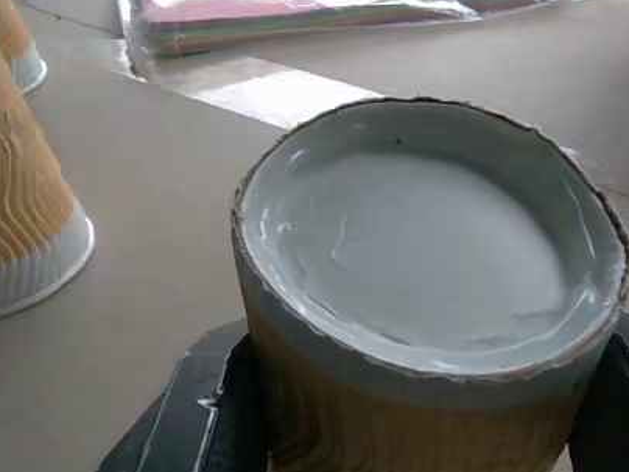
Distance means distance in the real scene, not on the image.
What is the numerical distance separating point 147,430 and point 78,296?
17.0 centimetres

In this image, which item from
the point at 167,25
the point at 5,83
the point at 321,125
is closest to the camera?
the point at 321,125

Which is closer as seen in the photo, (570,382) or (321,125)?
(570,382)

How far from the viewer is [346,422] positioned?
72mm

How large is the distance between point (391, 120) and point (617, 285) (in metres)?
0.040

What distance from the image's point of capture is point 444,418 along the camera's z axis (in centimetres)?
6.7

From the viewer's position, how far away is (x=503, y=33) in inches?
15.28

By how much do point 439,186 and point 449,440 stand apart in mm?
37

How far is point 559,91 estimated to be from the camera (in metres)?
0.326

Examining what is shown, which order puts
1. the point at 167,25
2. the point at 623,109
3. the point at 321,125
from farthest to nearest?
the point at 167,25 > the point at 623,109 > the point at 321,125

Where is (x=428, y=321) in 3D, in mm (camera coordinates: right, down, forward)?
(14, 10, 73)

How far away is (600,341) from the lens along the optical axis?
0.226 ft

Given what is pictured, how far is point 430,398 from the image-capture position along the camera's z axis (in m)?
0.066

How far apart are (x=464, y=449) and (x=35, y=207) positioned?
18.5 centimetres

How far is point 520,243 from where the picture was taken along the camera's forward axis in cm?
8.2

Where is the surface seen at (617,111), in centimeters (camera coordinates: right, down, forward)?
(15.4, -6.3, 30.5)

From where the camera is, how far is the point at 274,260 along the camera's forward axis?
0.077m

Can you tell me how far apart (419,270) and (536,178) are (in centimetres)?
2.4

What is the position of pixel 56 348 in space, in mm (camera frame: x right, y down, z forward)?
(-84, 37, 205)

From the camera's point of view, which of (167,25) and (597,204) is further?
(167,25)

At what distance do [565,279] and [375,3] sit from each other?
0.347 metres

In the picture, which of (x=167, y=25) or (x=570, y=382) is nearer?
(x=570, y=382)

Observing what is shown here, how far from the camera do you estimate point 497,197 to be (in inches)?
3.46
